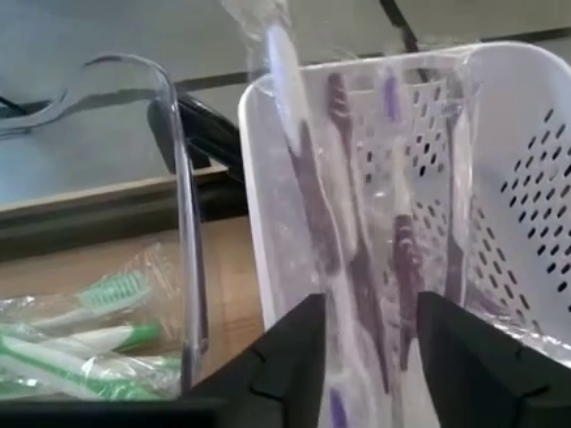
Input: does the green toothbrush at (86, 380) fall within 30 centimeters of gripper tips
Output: Yes
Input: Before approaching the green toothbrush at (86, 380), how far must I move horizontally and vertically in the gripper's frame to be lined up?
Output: Left by 11.2 centimeters, down by 5.9 centimeters
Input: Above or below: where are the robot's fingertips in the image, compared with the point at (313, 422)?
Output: Above
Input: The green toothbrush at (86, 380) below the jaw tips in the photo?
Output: Yes
